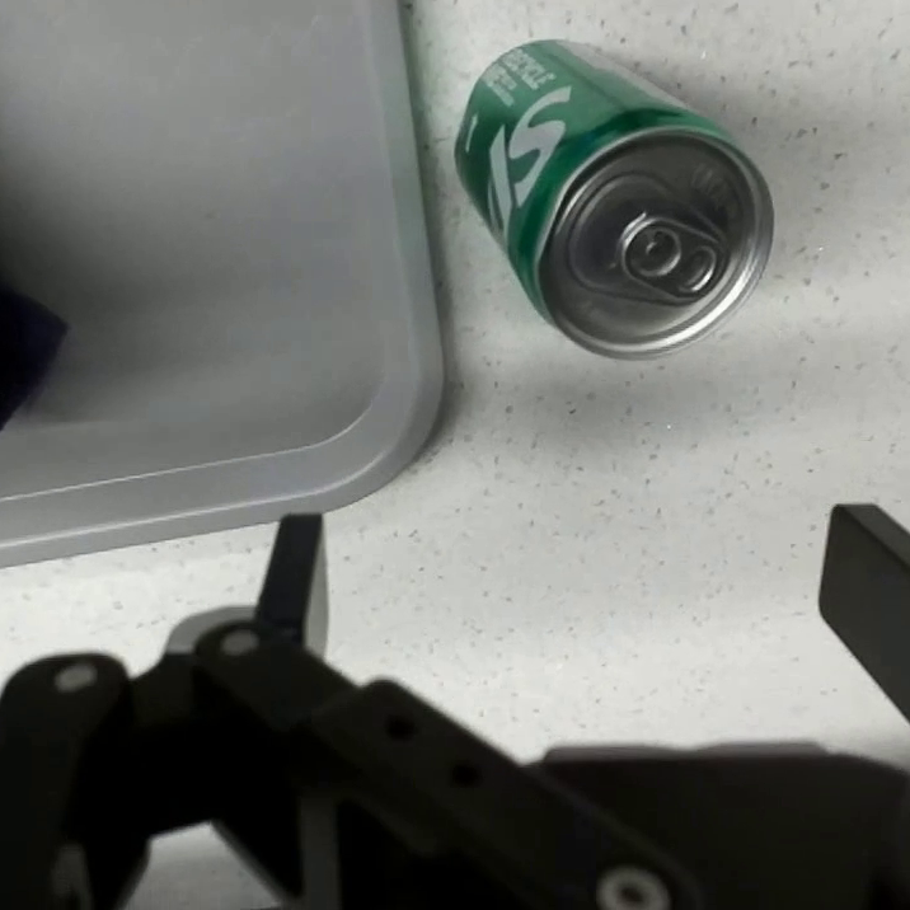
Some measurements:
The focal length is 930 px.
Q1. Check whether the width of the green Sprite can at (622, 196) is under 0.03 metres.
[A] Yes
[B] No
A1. [B] No

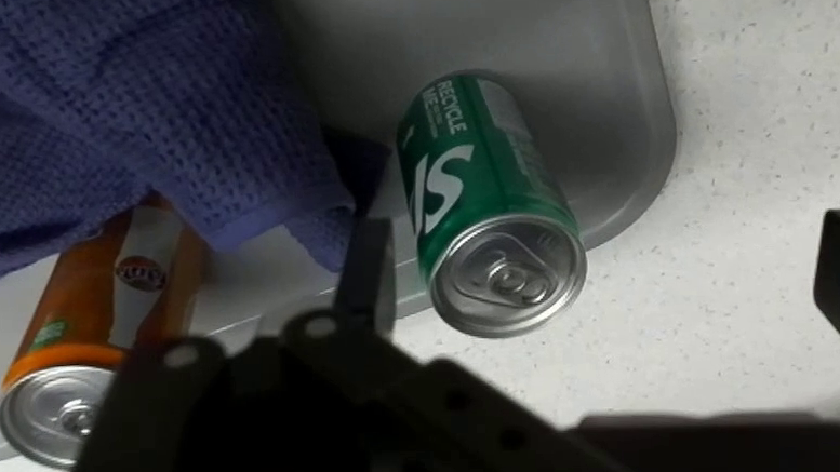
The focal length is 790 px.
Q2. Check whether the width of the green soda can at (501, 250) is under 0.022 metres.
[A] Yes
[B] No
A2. [B] No

